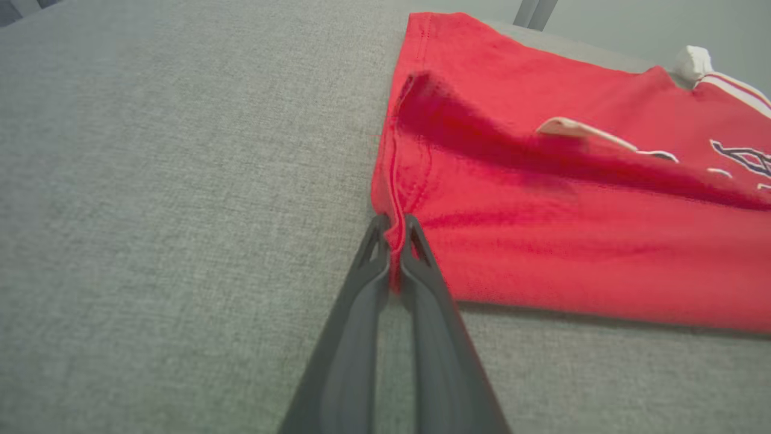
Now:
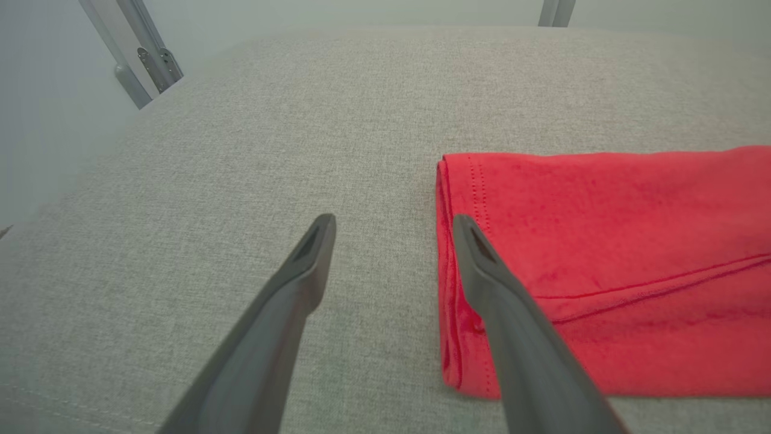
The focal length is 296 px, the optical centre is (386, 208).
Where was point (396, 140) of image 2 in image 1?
[304, 184]
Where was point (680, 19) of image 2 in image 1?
[654, 44]
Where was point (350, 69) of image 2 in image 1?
[266, 42]
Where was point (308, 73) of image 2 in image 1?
[199, 38]
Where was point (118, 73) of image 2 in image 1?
out of view
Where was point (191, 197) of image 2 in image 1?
out of view
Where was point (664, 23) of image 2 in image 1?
[637, 45]
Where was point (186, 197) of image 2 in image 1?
out of view
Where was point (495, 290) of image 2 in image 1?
on the gripper
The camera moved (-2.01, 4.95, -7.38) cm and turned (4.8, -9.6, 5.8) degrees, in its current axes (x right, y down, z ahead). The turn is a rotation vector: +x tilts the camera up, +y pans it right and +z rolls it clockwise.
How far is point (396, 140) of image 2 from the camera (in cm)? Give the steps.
Match in image 1: (304, 184)
Lens distortion: small
Corrected for the turn = (304, 184) rotated by (-4.8, 9.6, -5.8) degrees = (355, 215)
Shift in y = 215 - 140 = 75 px
Pixels from centre = 215 - 208 = 7 px
Depth = (focal length × move down - pixels from centre × move ahead) / shift = (296 × 4.95 - 7 × (-7.38)) / 75 = (1465.2 - (-51.66)) / 75 = 1516.86 / 75 = 20.2 cm
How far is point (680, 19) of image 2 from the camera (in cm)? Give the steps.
Match in image 1: (654, 44)
Lens distortion: too large to triangulate
Depth ≈ 55.1 cm
